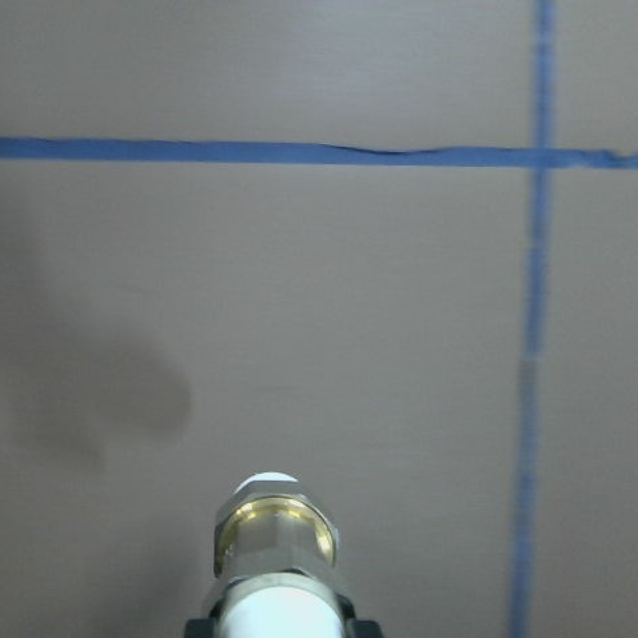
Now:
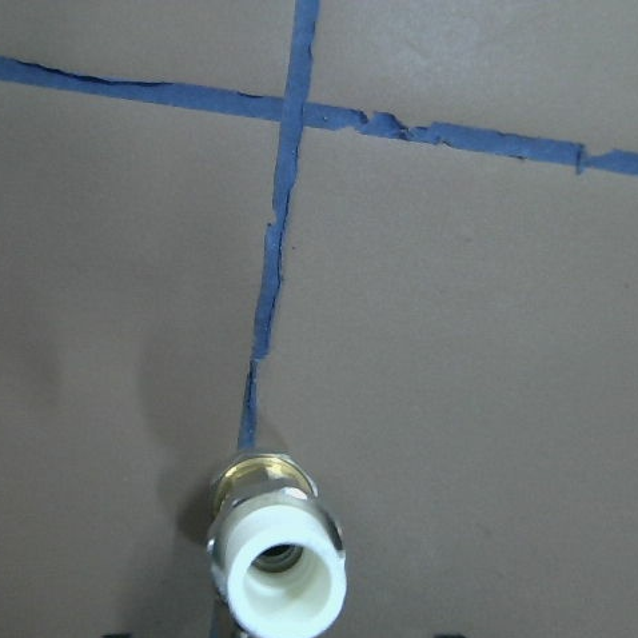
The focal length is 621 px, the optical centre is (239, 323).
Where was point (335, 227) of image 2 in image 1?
[574, 245]
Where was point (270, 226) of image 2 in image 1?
[528, 250]
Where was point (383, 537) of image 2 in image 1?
[626, 474]
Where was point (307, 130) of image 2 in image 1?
[547, 171]
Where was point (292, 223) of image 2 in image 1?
[543, 247]
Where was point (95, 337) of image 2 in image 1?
[410, 360]
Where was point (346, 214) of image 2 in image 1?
[580, 234]
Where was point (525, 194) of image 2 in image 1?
out of view
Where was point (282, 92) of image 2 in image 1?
[527, 144]
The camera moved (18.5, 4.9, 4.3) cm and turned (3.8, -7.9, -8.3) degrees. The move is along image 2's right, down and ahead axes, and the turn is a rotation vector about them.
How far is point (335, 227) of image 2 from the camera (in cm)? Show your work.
Match in image 1: (574, 245)
Lens distortion: small
Corrected for the turn = (574, 245) rotated by (-3.8, 7.9, 8.3) degrees = (698, 341)
Disparity in x = 698 - 335 = 363 px
Pixels from centre = 698 - 239 = 459 px
Depth = (focal length × move right - pixels from centre × move ahead) / disparity = (621 × 18.5 - 459 × 4.3) / 363 = (11488.5 - 1973.7) / 363 = 9514.8 / 363 = 26.2 cm
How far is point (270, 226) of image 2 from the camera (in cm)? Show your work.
Match in image 1: (528, 250)
Lens distortion: small
Corrected for the turn = (528, 250) rotated by (-3.8, 7.9, 8.3) degrees = (644, 339)
Disparity in x = 644 - 270 = 374 px
Pixels from centre = 644 - 239 = 405 px
Depth = (focal length × move right - pixels from centre × move ahead) / disparity = (621 × 18.5 - 405 × 4.3) / 374 = (11488.5 - 1741.5) / 374 = 9747 / 374 = 26.1 cm
